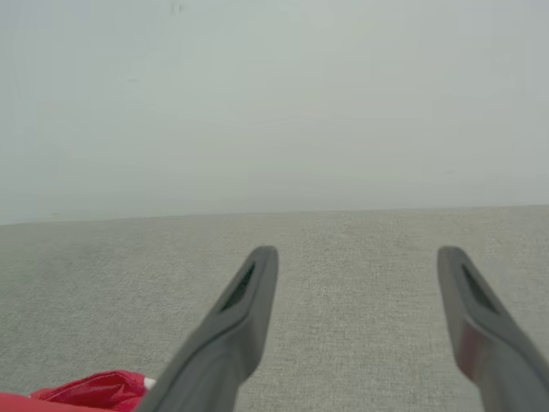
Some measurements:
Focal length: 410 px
| the spot at pixel [230, 325] depth (from camera) (cm) | 8.3 |
| closest between the spot at pixel [181, 120] and the spot at pixel [327, 277] | spot at pixel [327, 277] |
| est. distance the spot at pixel [181, 120] to the spot at pixel [37, 216] (cm) | 40.9 |
| further back: the spot at pixel [158, 54] or the spot at pixel [37, 216] | spot at pixel [37, 216] |
| the spot at pixel [478, 153] z distance from camera (cm) | 57.5 |
